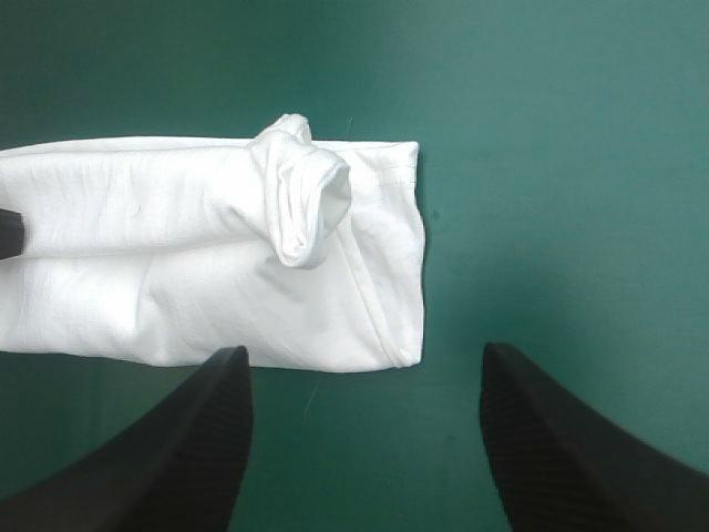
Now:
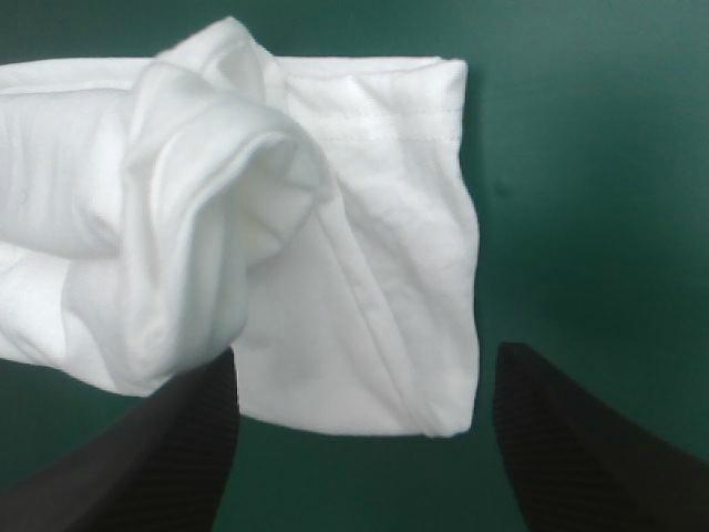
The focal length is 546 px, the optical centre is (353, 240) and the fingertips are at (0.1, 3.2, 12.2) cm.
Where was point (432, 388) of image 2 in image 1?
[396, 335]
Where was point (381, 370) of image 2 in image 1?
[369, 324]
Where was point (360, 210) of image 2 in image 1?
[355, 223]
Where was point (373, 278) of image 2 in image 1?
[365, 266]
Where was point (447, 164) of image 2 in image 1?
[408, 196]
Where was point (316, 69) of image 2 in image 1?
[329, 146]
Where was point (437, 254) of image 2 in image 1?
[400, 250]
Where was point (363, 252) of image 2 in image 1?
[359, 249]
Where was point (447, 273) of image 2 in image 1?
[406, 262]
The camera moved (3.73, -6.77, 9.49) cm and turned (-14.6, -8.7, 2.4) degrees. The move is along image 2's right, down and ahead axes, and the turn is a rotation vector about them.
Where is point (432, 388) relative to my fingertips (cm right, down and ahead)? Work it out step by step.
Match in image 1: (396, 335)
Lens distortion: small
Corrected for the turn = (396, 335) rotated by (14.6, 8.7, -2.4) degrees = (482, 192)
Disparity in y = 192 − 388 = -196 px
Pixels from centre = 192 − 240 = -48 px
Depth = (focal length × move down − pixels from centre × move ahead) / disparity = (546 × (-6.77) − (-48) × 9.49) / (-196) = (-3696.42 − (-455.52)) / (-196) = -3240.9 / (-196) = 16.5 cm
Right of the camera = (x − centre x) × depth / focal length = (432 − 353) × 16.5 / 546 = 2.4 cm
Down from the camera = (y − centre y) × depth / focal length = (388 − 240) × 16.5 / 546 = 4.5 cm
Offset = (right, down, depth) − fingertips = (2.4, 4.5, 16.5) − (0.1, 3.2, 12.2) = (2.3, 1.3, 4.3) cm
Between the fingers? no
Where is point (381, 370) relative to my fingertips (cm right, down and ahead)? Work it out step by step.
Match in image 1: (369, 324)
Lens distortion: small
Corrected for the turn = (369, 324) rotated by (14.6, 8.7, -2.4) degrees = (454, 181)
Disparity in y = 181 − 370 = -189 px
Pixels from centre = 181 − 240 = -59 px
Depth = (focal length × move down − pixels from centre × move ahead) / disparity = (546 × (-6.77) − (-59) × 9.49) / (-189) = (-3696.42 − (-559.91)) / (-189) = -3136.51 / (-189) = 16.6 cm
Right of the camera = (x − centre x) × depth / focal length = (381 − 353) × 16.6 / 546 = 0.9 cm
Down from the camera = (y − centre y) × depth / focal length = (370 − 240) × 16.6 / 546 = 4.0 cm
Offset = (right, down, depth) − fingertips = (0.9, 4.0, 16.6) − (0.1, 3.2, 12.2) = (0.8, 0.8, 4.4) cm
Between the fingers? no
